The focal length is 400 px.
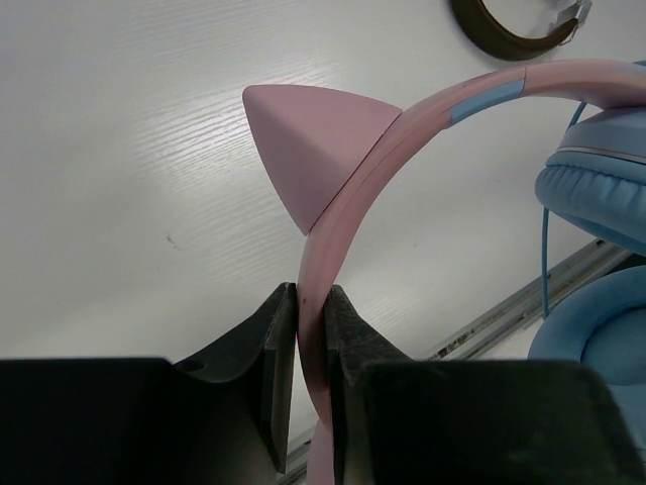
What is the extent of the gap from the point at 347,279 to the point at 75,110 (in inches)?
9.74

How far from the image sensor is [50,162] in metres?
0.28

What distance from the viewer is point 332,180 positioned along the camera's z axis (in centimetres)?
11.5

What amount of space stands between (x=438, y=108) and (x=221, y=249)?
0.24m

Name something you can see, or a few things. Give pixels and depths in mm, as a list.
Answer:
- pink headband [348,197]: 115 mm

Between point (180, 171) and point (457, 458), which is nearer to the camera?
point (457, 458)

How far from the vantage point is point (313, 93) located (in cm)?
11.9

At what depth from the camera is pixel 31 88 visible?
0.28 meters

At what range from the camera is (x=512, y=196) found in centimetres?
41.3

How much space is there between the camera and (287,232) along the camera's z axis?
13.09 inches

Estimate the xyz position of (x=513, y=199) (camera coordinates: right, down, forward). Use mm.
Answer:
(197, -51, 414)

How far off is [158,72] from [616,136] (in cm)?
30.6

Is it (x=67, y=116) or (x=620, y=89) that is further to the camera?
(x=67, y=116)

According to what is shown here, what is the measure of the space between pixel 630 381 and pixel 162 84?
13.55 inches

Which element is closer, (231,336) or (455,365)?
(455,365)

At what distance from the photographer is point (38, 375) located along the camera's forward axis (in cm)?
3.3

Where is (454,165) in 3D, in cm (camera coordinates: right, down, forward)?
(12.8, -8.2, 39.2)

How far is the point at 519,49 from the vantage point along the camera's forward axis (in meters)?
0.40
